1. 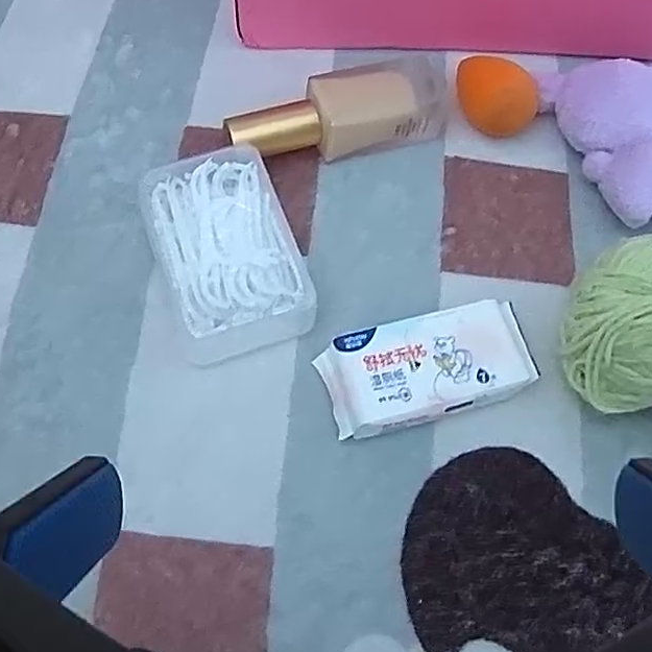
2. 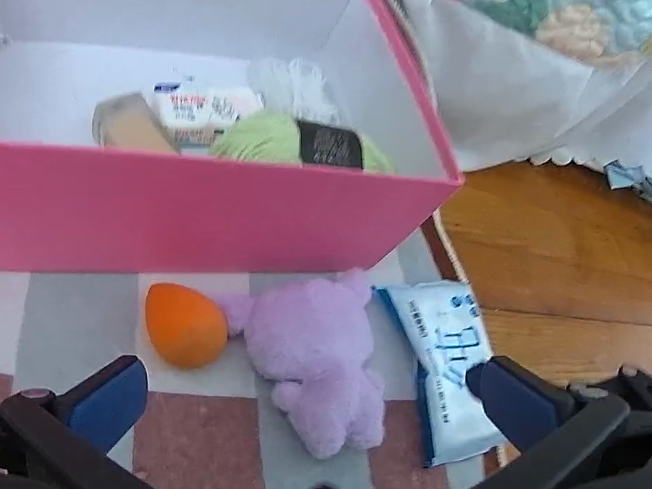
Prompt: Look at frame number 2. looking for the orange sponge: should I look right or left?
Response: Left.

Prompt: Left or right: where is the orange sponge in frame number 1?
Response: Right.

